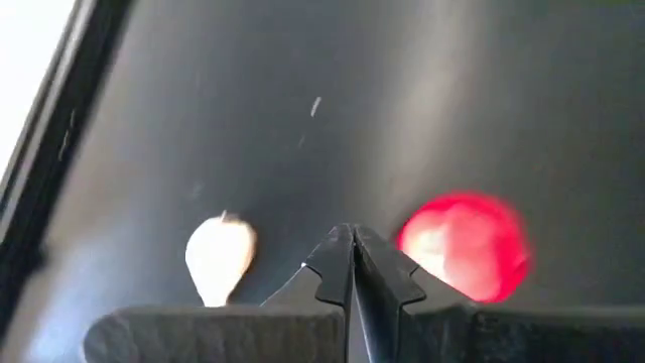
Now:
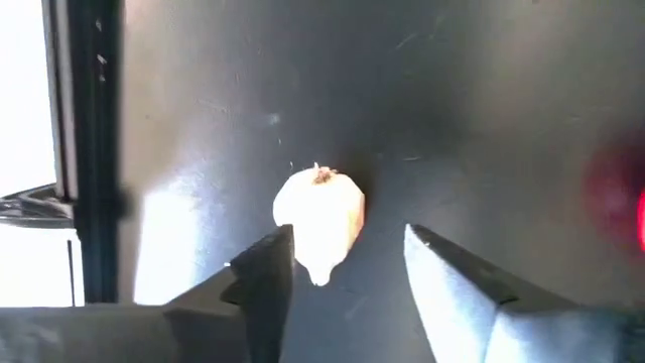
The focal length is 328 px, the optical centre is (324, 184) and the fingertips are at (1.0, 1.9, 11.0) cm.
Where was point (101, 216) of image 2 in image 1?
[12, 267]
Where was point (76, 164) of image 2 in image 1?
[10, 217]
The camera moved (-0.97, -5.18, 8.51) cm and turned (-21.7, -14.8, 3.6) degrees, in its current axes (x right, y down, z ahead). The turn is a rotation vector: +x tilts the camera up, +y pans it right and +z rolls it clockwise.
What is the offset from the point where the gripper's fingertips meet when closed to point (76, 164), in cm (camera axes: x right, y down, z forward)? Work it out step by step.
Same point in image 1: (10, 217)
Lens distortion: small
With the camera's turn undone = (10, 217) rotated by (21.7, 14.8, -3.6) degrees = (137, 110)
Disparity in x = 137 − 76 = 61 px
Pixels from centre = 137 − 324 = -187 px
Depth = (focal length × move right − pixels from centre × move ahead) / disparity = (328 × (-0.97) − (-187) × 8.51) / 61 = (-318.16 − (-1591.37)) / 61 = 1273.21 / 61 = 20.9 cm
Right of the camera ≈ -16.1 cm
Down from the camera ≈ -1.2 cm
From the fingertips = (right, down, depth) − fingertips = (-16.1, -1.2, 20.9) − (1.0, 1.9, 11.0) = (-17.1, -3.1, 9.9) cm
Would the fingertips close on that exact spot? no
